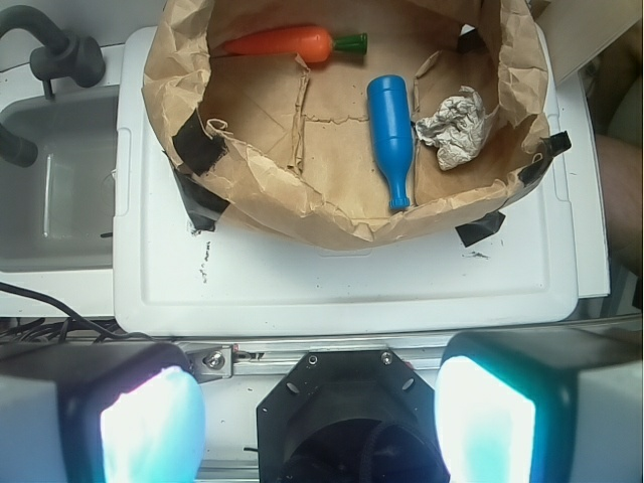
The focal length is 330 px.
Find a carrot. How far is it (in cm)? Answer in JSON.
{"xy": [312, 42], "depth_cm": 28.0}
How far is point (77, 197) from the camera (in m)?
0.31
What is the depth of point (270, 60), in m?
0.29
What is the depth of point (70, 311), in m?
0.29
